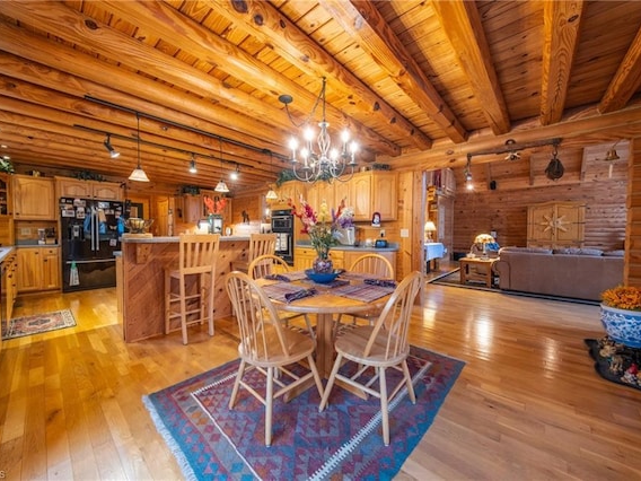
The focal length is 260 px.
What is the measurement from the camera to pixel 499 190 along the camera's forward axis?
867 cm

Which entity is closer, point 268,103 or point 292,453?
point 292,453

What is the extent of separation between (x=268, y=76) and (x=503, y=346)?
11.1ft

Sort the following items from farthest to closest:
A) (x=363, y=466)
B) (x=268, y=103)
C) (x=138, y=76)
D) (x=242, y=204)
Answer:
(x=242, y=204)
(x=268, y=103)
(x=138, y=76)
(x=363, y=466)

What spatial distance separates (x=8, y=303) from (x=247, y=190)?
5.00m

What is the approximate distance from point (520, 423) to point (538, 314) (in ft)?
8.96

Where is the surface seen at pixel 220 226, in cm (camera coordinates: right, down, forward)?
(-148, -21, 389)

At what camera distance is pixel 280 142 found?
3.69 meters

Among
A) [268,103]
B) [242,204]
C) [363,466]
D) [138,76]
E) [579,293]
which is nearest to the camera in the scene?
[363,466]

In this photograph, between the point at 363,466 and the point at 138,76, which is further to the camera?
the point at 138,76

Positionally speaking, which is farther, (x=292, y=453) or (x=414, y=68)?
(x=414, y=68)

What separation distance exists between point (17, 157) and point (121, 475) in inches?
234

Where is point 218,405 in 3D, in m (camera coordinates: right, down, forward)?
(-0.68, 1.10, 1.76)

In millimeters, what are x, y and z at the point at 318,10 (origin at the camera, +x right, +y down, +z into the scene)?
(-12, -1368, 1576)

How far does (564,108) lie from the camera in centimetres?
300

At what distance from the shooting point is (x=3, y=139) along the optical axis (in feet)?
11.8

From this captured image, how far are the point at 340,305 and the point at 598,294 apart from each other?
5.07m

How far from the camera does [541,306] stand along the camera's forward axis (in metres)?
4.08

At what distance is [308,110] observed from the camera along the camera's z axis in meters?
2.68

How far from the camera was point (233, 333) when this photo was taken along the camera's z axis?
300cm

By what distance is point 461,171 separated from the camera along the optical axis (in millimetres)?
9139

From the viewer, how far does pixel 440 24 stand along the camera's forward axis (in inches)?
62.7

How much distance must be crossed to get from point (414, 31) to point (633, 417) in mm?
2856
